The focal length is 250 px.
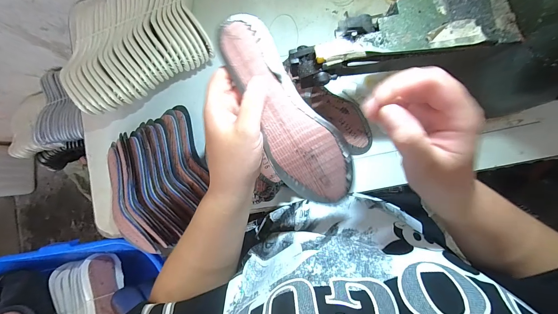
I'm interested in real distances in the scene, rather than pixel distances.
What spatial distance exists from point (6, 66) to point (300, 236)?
99.9 centimetres

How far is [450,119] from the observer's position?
18.4cm

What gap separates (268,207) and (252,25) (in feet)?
1.085

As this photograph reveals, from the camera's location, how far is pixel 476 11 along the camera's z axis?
276 millimetres

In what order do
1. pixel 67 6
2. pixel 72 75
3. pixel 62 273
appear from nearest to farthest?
1. pixel 72 75
2. pixel 67 6
3. pixel 62 273

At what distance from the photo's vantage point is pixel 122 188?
18.28 inches

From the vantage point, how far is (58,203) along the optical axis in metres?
1.427

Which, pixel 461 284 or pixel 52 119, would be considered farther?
pixel 52 119

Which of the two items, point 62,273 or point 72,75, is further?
point 62,273

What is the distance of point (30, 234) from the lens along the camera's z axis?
1428mm

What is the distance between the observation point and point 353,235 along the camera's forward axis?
0.977ft

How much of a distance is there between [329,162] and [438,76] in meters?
0.122

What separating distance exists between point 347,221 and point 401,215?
3.83 inches

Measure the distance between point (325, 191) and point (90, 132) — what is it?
0.519 meters

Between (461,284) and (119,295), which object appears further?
(119,295)

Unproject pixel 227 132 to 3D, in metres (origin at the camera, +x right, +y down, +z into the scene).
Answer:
(-0.047, -0.022, 0.228)

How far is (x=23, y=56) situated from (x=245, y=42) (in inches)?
33.00

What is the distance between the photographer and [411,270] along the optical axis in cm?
20.5

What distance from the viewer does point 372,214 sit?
31.6 centimetres

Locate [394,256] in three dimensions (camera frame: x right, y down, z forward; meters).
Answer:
(0.104, 0.089, 0.222)

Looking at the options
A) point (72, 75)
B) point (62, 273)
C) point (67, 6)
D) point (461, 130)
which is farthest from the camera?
point (62, 273)

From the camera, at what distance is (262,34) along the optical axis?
24.3cm

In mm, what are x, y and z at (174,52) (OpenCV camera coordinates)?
(-189, -188, 447)
